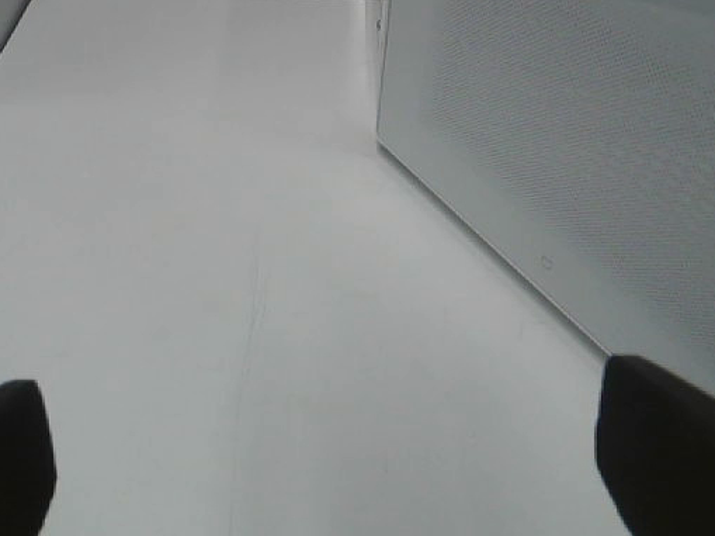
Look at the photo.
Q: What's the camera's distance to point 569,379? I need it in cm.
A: 43.5 cm.
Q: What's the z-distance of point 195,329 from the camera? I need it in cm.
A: 44.4 cm.
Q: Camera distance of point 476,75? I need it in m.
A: 0.418 m.
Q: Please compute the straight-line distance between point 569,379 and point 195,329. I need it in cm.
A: 23.6 cm.
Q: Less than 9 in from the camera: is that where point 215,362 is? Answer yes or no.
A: No.
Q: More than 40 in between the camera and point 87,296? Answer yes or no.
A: No.
